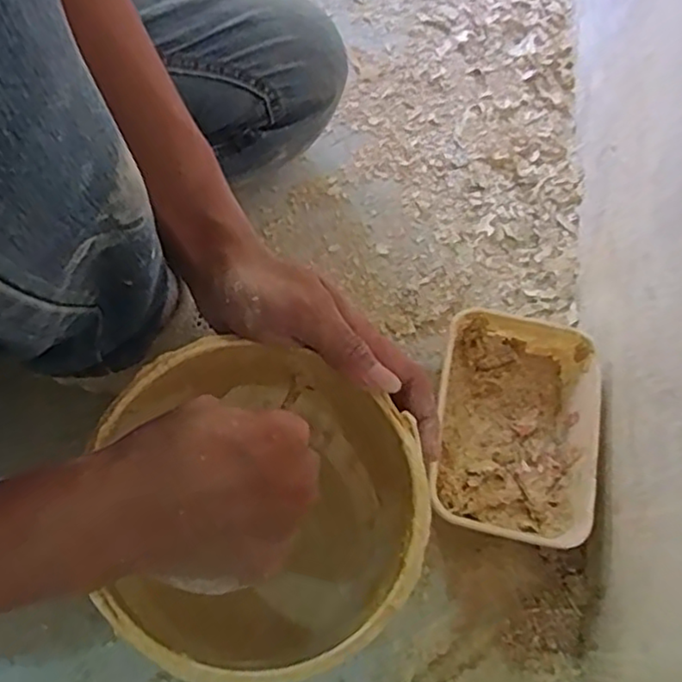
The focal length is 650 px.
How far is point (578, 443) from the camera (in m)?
0.483
